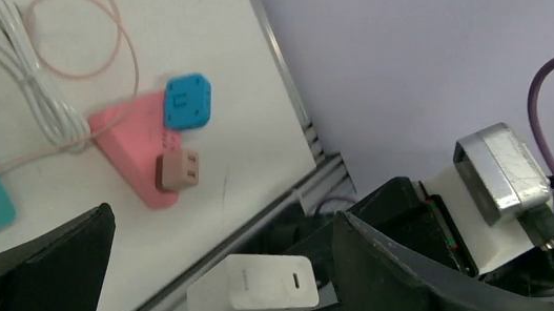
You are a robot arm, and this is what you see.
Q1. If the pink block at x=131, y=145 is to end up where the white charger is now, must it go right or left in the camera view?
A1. right

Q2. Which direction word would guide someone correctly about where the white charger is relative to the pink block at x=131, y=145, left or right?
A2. right

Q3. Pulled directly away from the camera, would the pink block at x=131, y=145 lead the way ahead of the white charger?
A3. yes

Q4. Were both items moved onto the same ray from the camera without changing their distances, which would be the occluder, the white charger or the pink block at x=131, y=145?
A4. the white charger

